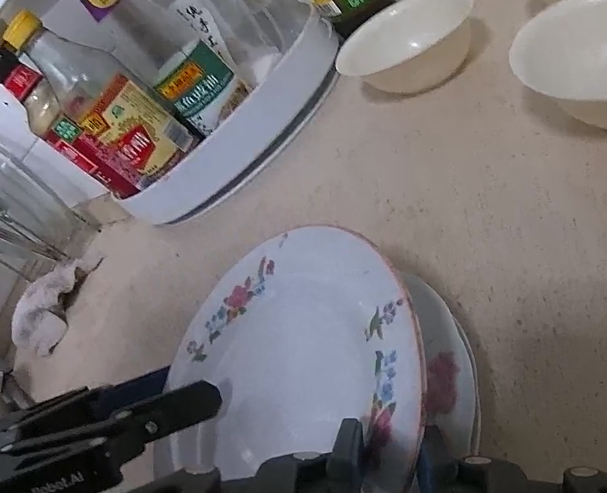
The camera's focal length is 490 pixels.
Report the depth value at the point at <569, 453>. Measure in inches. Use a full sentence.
Seen from the camera, the point at <569, 453> lies at a depth of 5.8 inches.
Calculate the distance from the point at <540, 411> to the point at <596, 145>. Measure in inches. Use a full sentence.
The point at <540, 411> and the point at <596, 145> are 5.7 inches apart.
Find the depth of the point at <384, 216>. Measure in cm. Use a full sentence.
The camera is separated from the point at <384, 216> by 29.1 centimetres.
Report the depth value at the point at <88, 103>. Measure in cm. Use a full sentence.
The point at <88, 103> is at a depth of 38.0 centimetres.
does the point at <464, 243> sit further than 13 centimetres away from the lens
Yes.
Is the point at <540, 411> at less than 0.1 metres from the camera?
No.
